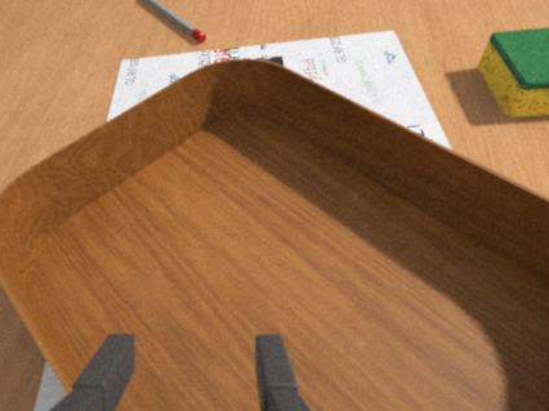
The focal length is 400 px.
For alignment with the pencil, how should the TCP move across and up or down in its own frame?
a. right by 5 cm / down by 22 cm
b. right by 5 cm / up by 22 cm
c. left by 5 cm / down by 22 cm
d. left by 5 cm / up by 22 cm
=> d
In the gripper's camera frame: up or down to point at the spot at (144, 159)?
a. up
b. down
=> a
How far is the spot at (545, 40) displaced sideways from the gripper fingers?
a. right by 24 cm
b. left by 24 cm
=> a
If we only count the gripper's forward direction, how far is the bin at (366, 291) from the fingertips?
a. 9 cm
b. 6 cm
c. 13 cm
=> a
What advance is still needed to bring the fingertips level with the pencil?
a. 32 cm
b. 49 cm
c. 21 cm
d. 13 cm
=> a
Determine if the bin is positioned left of the end effector.
a. Yes
b. No
=> b
